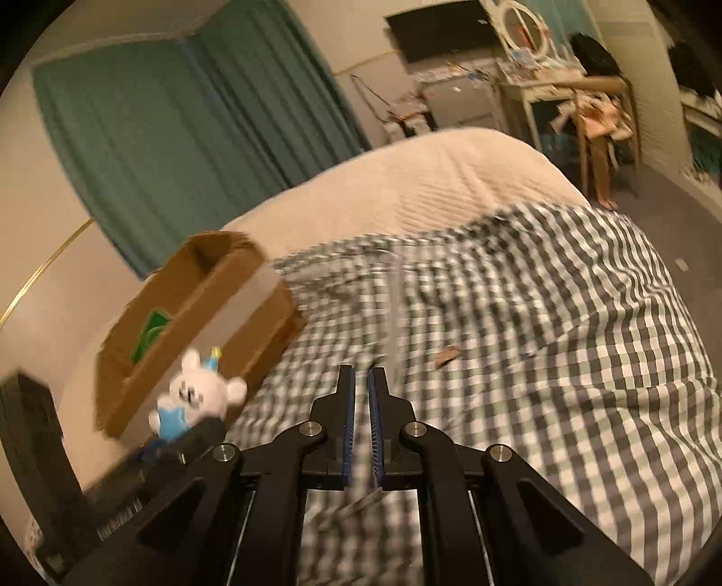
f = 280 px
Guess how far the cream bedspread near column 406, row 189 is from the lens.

Approximately 41.1 centimeters.

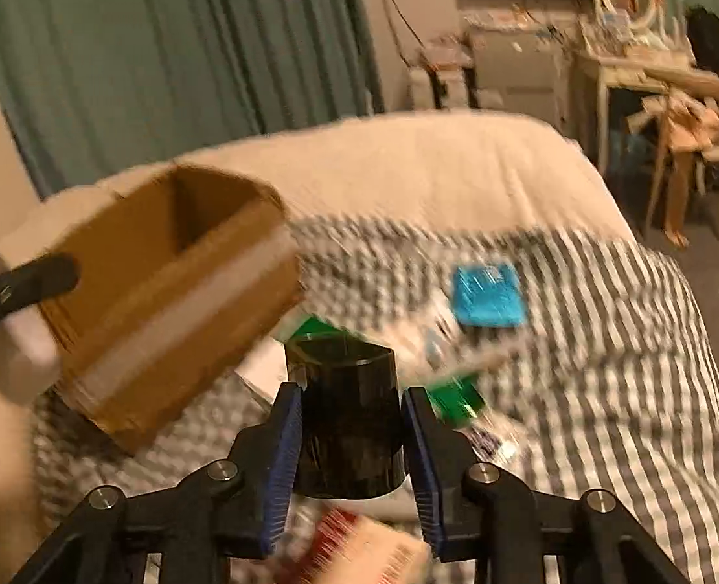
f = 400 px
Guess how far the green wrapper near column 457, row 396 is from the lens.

Approximately 31.2 centimeters.

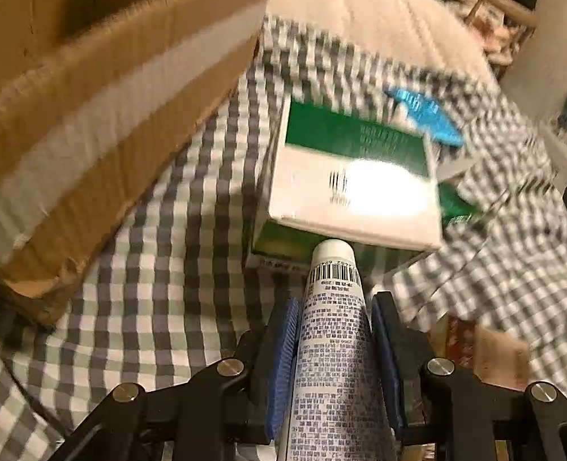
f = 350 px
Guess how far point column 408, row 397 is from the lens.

Approximately 6.9 centimeters.

